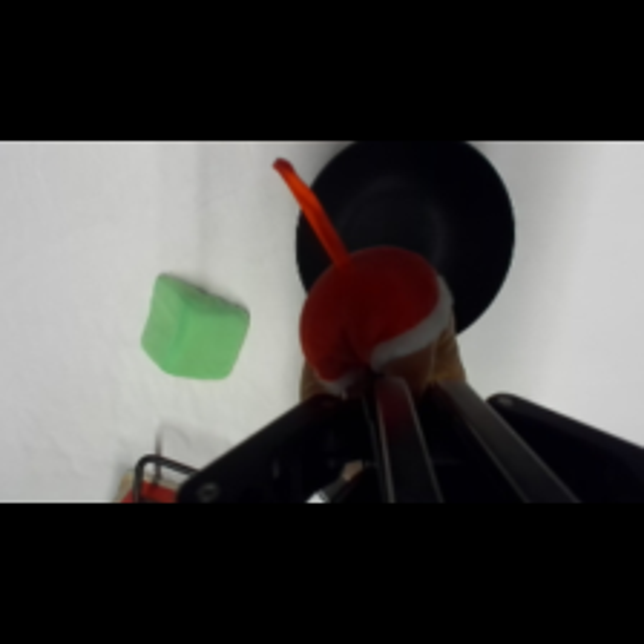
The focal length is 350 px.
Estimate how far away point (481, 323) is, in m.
0.357
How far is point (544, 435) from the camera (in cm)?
9.8
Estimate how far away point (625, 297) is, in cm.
34.7
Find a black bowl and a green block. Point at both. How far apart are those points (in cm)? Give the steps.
Black bowl: pixel (444, 202), depth ≈ 32.5 cm
Green block: pixel (196, 334), depth ≈ 32.4 cm
Offset across the image ≈ 26.2 cm
Depth offset = 32.5 − 32.4 = 0.1 cm
Total distance = √(offset across the image² + depth offset²) = √(26.2² + 0.1²) = 26.2 cm
